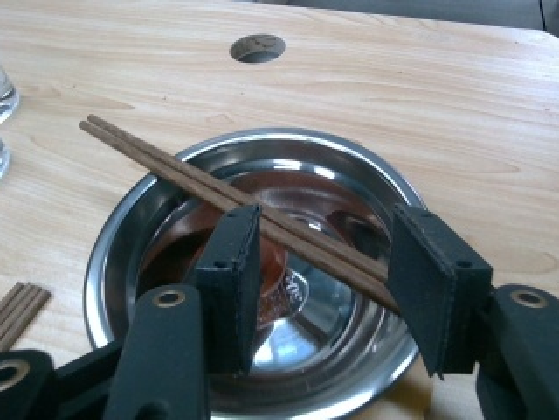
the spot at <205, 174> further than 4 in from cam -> Yes.
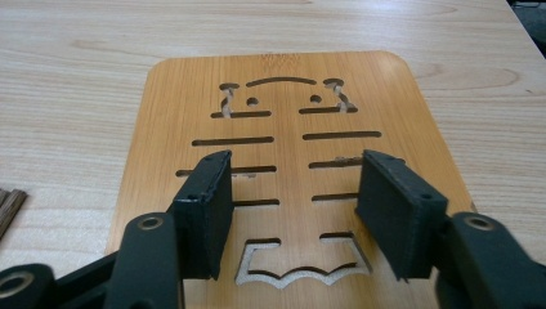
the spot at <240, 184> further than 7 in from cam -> No.
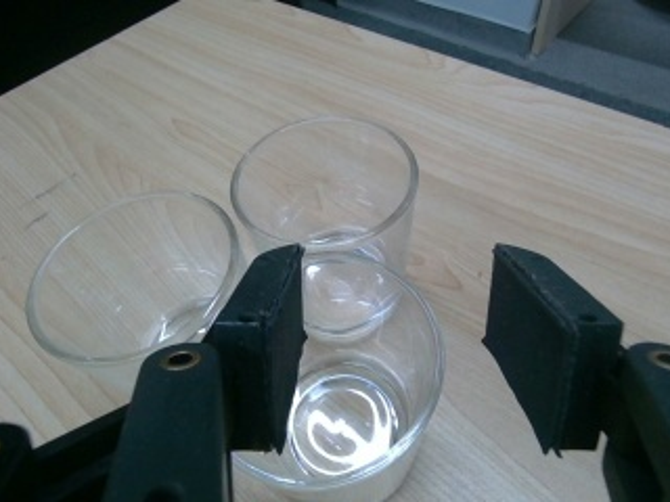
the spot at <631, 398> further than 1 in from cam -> Yes.
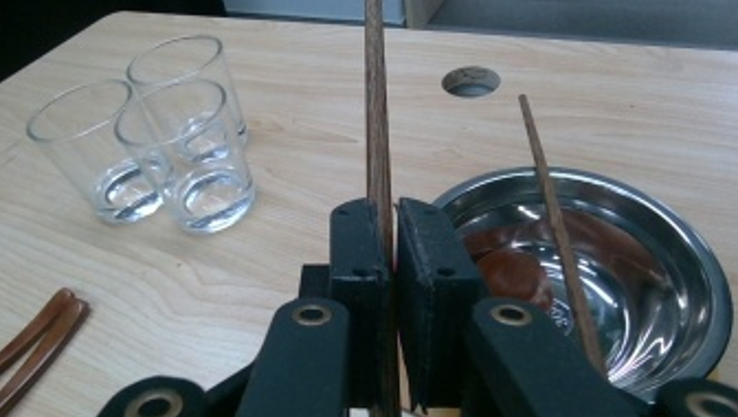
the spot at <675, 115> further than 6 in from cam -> Yes.
